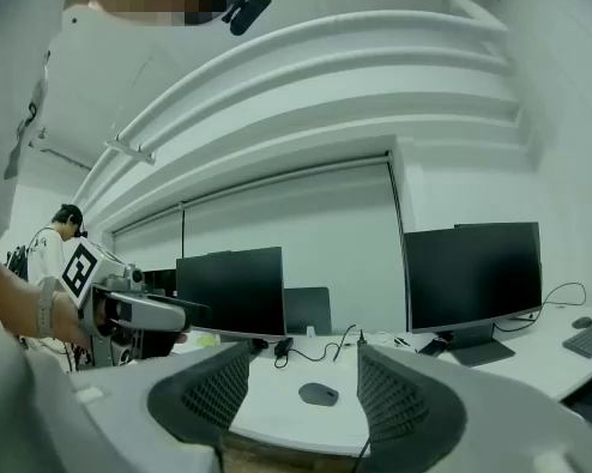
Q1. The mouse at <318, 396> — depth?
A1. 14.3 in, roughly.

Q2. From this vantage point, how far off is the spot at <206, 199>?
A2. About 59.2 in from the camera.

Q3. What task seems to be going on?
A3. Someone seems to be using hand-held grippers to handle things on a desk.

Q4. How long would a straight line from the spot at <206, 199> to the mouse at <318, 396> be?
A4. Somewhere around 62.9 in.

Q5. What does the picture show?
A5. A wide-angle view past two dark gripper fingers of a white desk with black monitors, a computer mouse and cables, with a person standing at the left.

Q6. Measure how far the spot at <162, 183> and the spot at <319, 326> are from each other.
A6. 72.5 in or so.

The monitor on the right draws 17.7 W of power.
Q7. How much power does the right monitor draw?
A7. 17.7 W

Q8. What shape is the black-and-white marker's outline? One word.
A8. Square

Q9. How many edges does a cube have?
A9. 12 edges

